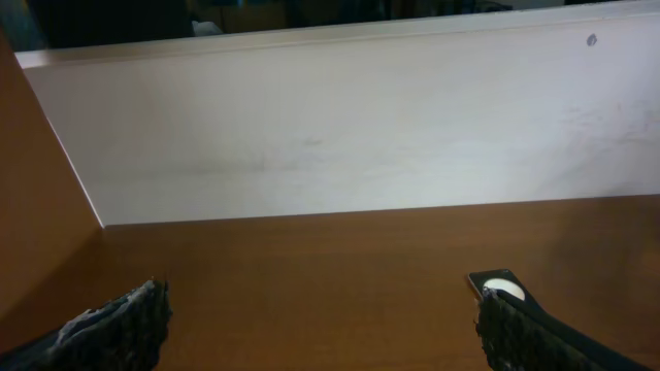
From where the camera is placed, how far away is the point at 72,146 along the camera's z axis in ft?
2.267

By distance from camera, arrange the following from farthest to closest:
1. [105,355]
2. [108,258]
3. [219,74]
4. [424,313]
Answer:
[108,258] → [219,74] → [424,313] → [105,355]

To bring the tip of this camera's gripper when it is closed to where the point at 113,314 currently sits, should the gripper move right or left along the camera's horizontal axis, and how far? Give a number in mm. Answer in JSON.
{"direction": "left", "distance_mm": 47}

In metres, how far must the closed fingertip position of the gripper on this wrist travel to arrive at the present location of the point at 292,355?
0.402

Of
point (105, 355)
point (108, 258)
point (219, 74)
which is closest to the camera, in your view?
point (105, 355)

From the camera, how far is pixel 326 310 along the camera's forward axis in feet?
1.670

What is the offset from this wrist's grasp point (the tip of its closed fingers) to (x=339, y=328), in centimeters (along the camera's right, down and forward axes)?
(1.5, 17.0, 38.4)

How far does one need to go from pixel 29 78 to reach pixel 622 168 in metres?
1.220

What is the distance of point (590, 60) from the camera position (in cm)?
62.1

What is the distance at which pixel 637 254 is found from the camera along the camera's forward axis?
1.849 feet

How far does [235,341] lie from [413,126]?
0.499 meters

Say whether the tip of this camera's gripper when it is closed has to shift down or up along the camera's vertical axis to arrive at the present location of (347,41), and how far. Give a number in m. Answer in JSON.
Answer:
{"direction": "up", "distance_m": 0.296}

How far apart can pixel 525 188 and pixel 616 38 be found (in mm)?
317

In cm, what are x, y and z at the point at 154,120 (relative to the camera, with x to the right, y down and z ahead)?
(-35.3, -13.3, 66.6)

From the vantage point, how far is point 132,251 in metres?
0.686

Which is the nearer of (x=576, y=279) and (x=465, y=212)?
(x=576, y=279)

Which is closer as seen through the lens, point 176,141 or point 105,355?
point 105,355

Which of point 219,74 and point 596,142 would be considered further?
point 596,142

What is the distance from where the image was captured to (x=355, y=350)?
443 mm

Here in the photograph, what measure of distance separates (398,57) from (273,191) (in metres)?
0.375

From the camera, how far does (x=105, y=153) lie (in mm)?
698

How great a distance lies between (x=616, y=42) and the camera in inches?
23.94

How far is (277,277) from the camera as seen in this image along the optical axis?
585mm

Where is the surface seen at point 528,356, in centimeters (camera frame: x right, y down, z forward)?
(4.7, 4.0, 7.9)

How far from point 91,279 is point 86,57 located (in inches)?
16.34

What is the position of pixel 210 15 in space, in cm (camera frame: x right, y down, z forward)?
(-22.2, -31.8, 61.8)

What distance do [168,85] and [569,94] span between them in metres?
0.778
